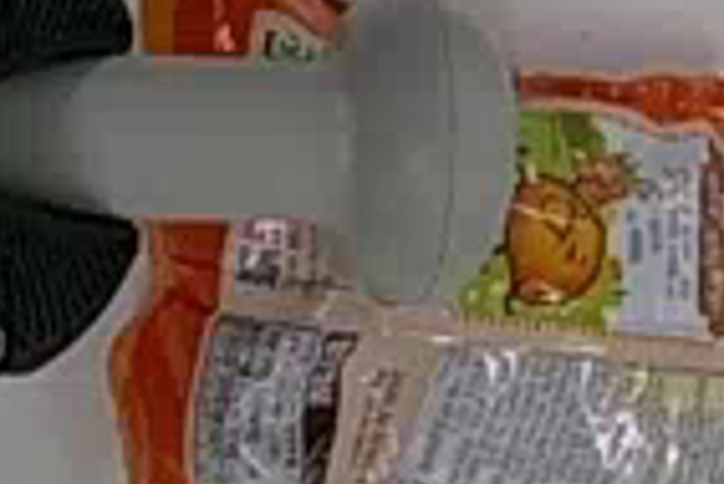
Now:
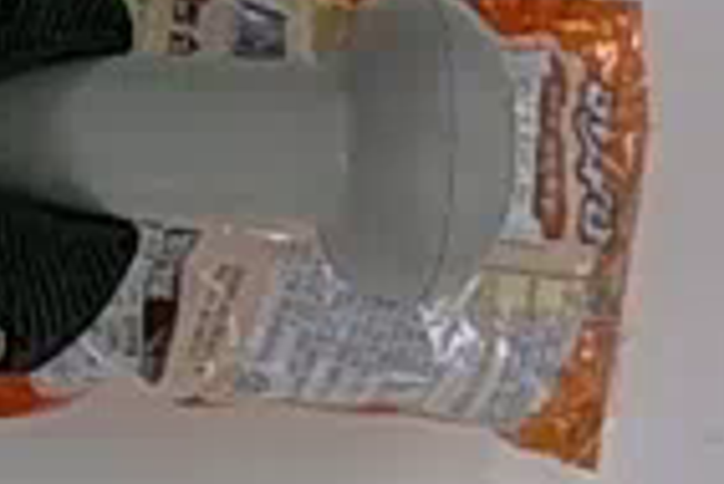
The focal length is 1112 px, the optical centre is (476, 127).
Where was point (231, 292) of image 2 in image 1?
[391, 399]
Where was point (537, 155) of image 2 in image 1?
[700, 247]
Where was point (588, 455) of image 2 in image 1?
out of view
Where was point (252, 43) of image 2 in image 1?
hidden
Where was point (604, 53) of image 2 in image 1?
out of view
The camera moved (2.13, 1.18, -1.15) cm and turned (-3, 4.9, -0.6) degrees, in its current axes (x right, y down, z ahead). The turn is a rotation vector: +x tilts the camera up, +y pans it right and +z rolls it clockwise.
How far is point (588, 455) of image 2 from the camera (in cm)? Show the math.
In image 1: out of view, so can't triangulate
Depth ~ 40.4 cm
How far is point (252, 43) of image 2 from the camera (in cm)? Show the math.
In image 1: hidden, so can't triangulate
Depth ~ 29.8 cm
